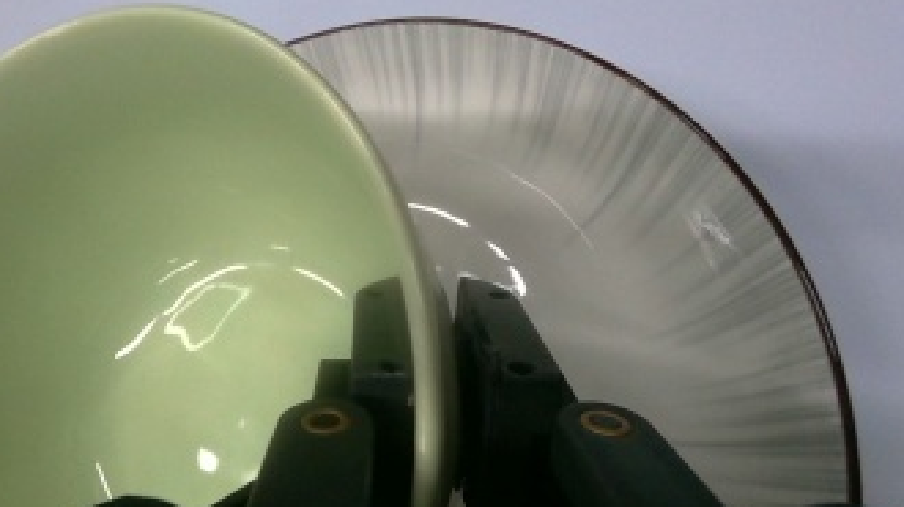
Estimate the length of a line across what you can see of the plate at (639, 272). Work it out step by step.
Real size ~ 12.8 cm
Opposite edges: (326, 33), (850, 413)
Apparent size = sqrt((850 - 326)**2 + (413 - 33)**2) = 647 px
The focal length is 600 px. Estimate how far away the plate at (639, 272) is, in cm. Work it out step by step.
Depth = focal length * real size / apparent size = 600 * 12.8 / 647 = 11.9 cm
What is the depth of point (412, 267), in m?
0.081
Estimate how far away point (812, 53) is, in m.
0.135
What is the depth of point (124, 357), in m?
0.183
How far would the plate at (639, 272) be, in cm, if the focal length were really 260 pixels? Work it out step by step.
Depth = focal length * real size / apparent size = 260 * 12.8 / 647 = 5.1 cm
